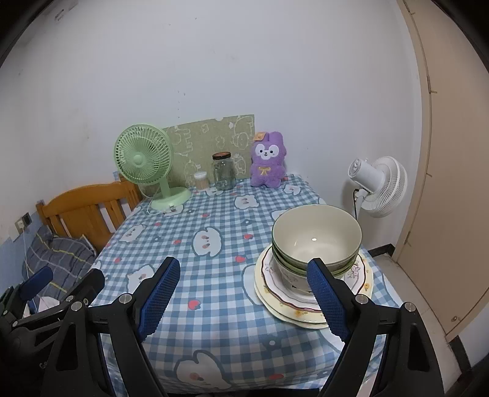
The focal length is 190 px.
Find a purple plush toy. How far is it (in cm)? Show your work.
Pixel: (269, 152)
Opposite edges: (251, 158), (283, 160)
Size in pixels = sqrt((283 - 251)^2 + (160 - 158)^2) = 32 px
Real size ≈ 12.1 cm
Distance = focal length * real size / size in pixels = 190 * 12.1 / 32 = 71.8 cm
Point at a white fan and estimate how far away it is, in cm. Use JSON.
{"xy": [382, 181], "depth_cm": 63.6}
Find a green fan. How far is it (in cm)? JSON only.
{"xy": [143, 151], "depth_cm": 50.7}
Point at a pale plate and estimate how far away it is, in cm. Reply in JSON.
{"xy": [274, 312], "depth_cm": 24.0}
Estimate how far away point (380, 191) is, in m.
0.64
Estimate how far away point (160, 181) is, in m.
0.67
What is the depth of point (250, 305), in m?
0.29
